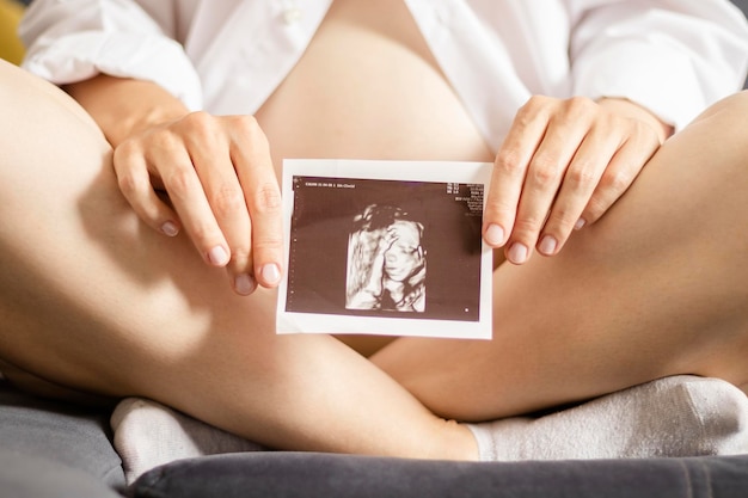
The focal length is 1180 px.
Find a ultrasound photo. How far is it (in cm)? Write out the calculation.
Pixel: (384, 250)
Opposite edges: (288, 243), (489, 259)
Size in the image = √((489 − 288)² + (259 − 243)²) = 202 px
Physical size ≈ 10.8 cm
Depth = focal length × physical size ÷ size in the image = 1180 × 10.8 ÷ 202 = 63.1 cm
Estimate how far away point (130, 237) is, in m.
0.623
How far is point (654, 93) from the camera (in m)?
0.753
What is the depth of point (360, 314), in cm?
62.7
